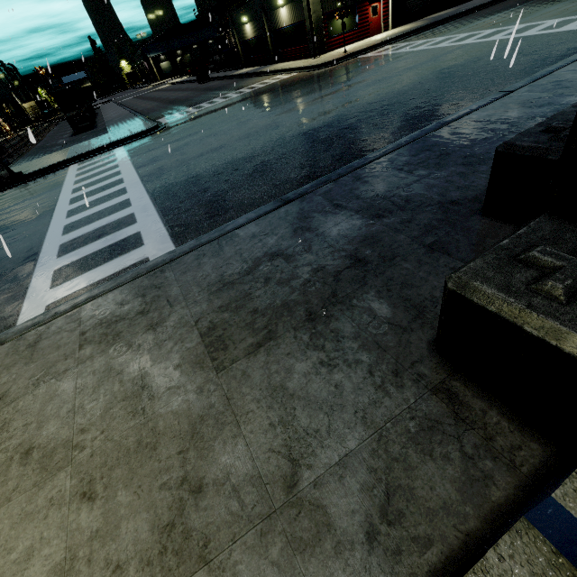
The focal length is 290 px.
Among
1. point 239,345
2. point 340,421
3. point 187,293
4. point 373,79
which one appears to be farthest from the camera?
point 373,79

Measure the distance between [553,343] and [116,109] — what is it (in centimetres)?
4714

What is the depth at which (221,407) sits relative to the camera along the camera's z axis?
2.51 m

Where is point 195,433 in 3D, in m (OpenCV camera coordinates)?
(-0.77, 1.20, 2.39)

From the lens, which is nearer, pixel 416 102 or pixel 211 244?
pixel 211 244

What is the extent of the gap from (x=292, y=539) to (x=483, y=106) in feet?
27.2

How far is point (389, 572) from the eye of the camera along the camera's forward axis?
155 cm

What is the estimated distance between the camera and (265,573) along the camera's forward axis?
167 centimetres

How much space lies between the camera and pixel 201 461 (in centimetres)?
222

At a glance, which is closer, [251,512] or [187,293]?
[251,512]

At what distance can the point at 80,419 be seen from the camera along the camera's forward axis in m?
2.77

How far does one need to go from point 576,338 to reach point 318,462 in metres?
1.66

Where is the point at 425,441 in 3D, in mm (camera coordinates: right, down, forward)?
(933, 1037, 1958)

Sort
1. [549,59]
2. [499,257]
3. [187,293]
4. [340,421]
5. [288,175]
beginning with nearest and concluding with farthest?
[499,257] < [340,421] < [187,293] < [288,175] < [549,59]

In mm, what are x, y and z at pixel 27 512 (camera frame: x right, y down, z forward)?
(-2034, 1746, 2248)

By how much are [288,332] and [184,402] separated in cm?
116

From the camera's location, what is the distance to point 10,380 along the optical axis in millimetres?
3428

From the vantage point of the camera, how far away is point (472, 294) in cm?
178

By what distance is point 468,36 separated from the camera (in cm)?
1501

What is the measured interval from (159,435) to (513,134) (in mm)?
6820

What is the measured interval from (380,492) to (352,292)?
5.98 ft

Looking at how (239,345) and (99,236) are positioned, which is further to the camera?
(99,236)

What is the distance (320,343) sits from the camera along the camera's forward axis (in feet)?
9.02
